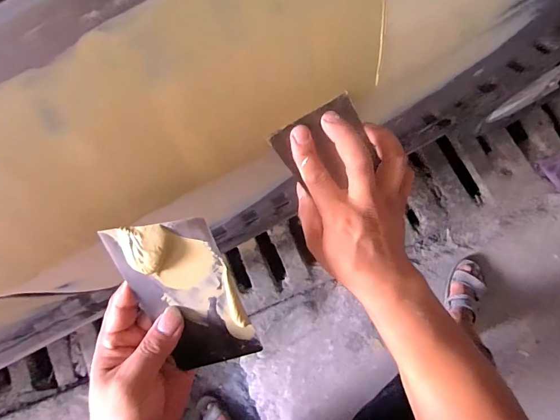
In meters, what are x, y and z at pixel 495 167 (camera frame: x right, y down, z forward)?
(0.705, -0.138, 1.172)

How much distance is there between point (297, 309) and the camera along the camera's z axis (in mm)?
1079

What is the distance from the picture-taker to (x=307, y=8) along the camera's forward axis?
23.0 centimetres

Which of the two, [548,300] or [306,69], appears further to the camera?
[548,300]

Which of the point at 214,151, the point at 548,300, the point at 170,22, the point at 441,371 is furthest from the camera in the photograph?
the point at 548,300

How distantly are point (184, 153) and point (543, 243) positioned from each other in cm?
117.1

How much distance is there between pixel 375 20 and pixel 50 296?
16.09 inches

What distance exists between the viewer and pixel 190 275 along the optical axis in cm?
26.4

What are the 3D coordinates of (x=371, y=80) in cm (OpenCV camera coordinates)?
(7.3, -10.3, 28.6)

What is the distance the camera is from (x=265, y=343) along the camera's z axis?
1053 mm

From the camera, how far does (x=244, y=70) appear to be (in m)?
0.24

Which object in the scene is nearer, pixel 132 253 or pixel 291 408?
pixel 132 253

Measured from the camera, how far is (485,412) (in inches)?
11.51

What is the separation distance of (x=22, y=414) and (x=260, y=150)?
1242 millimetres

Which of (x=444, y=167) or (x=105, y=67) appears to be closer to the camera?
(x=105, y=67)

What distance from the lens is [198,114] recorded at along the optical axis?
0.25 m

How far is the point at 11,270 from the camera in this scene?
0.29m

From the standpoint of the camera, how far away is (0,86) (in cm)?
19.7

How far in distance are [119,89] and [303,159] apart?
14.1 centimetres

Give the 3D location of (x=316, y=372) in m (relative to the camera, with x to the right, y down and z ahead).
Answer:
(0.100, 0.450, 0.998)

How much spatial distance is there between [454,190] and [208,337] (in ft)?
3.52

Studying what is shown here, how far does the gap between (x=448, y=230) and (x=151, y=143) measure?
106.8cm

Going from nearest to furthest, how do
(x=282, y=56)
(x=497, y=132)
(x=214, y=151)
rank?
(x=282, y=56) < (x=214, y=151) < (x=497, y=132)
